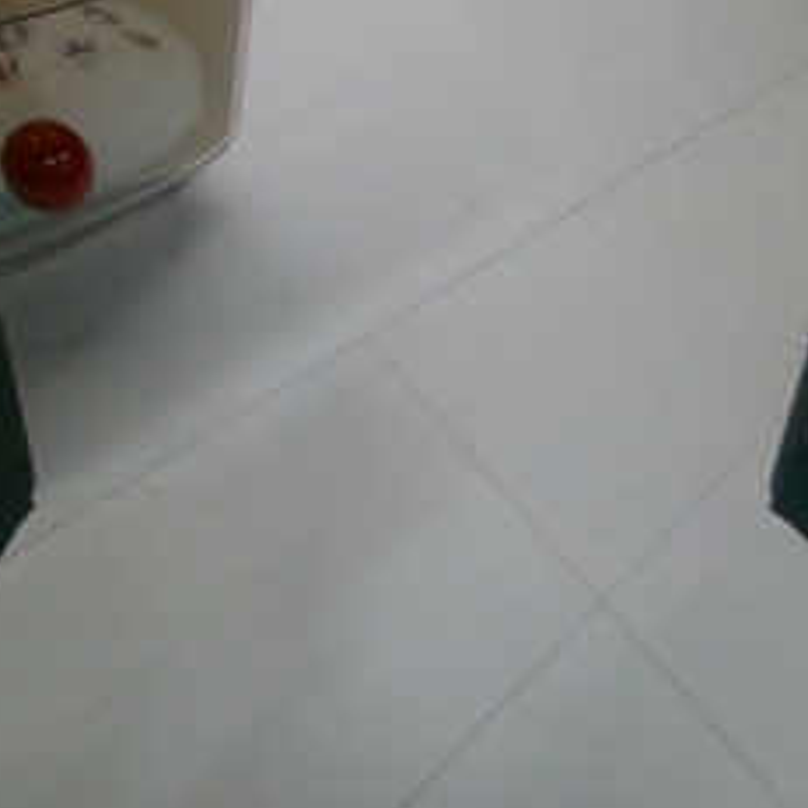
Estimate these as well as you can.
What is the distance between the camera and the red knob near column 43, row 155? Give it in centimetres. 14.3
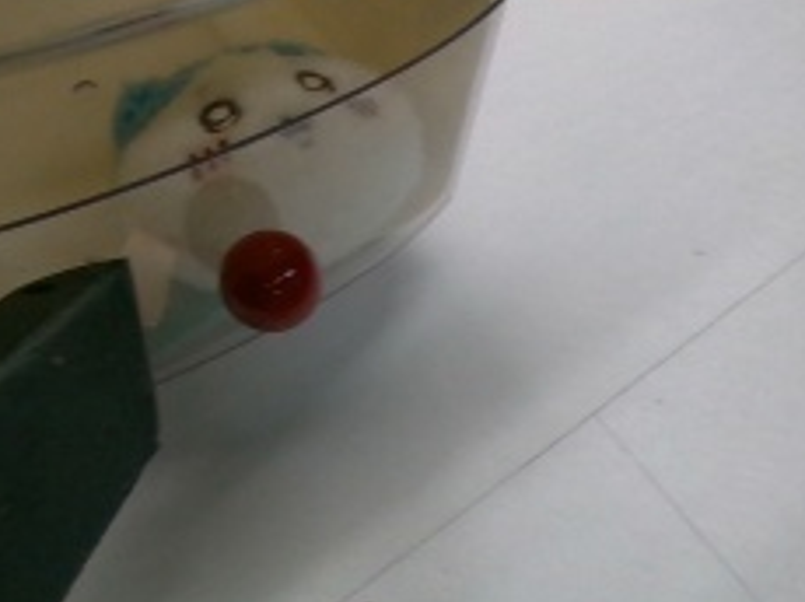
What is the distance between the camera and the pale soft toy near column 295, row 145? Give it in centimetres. 14.3
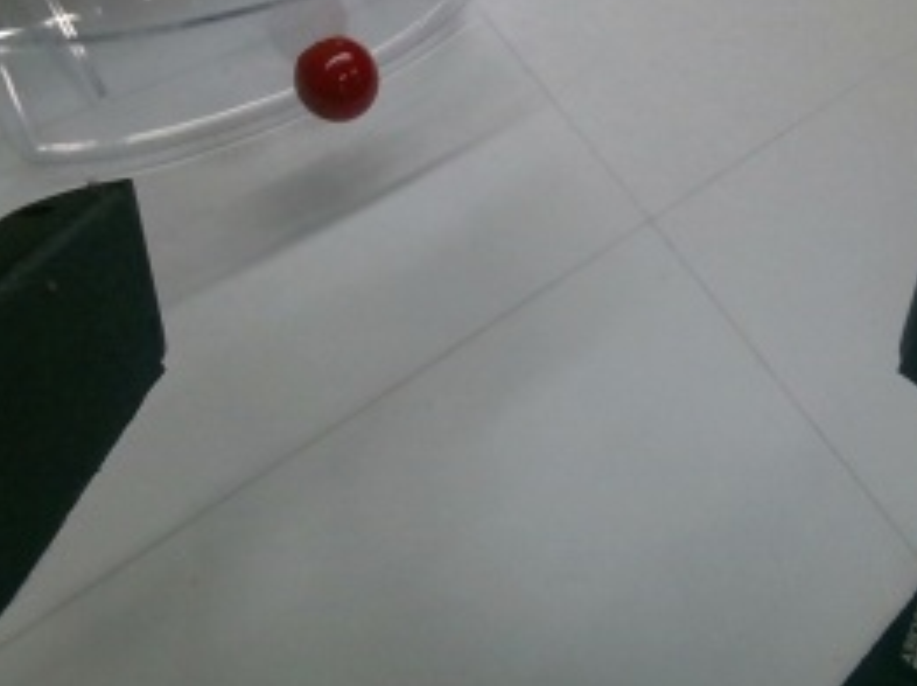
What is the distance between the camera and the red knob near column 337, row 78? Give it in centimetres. 15.0
